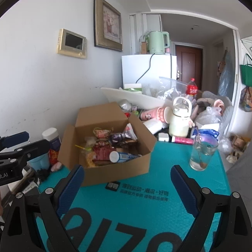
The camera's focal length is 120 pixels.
Input: How far does the tube at x=120, y=156 lie from the point of view of this shot? Report lengths in cm.
Output: It's about 28.4 cm away.
Input: How far does the camera sit from the cream kettle jug at x=180, y=120? Report lengths in cm.
Output: Roughly 48.1 cm.
Input: Please report the distance between the lens and the spoon at x=202, y=164. Report lengths in cm.
Output: 31.9 cm.
Input: Which is further off, the spot at x=123, y=105 or the spot at x=217, y=60?
Output: The spot at x=217, y=60 lies farther out.
Input: What distance separates the spot at x=199, y=92 from the camera? Report lengths in cm.
Output: Looks like 81.6 cm.
Input: Camera distance of the spot at x=107, y=125? Report lengths in cm.
Output: Roughly 50.7 cm.
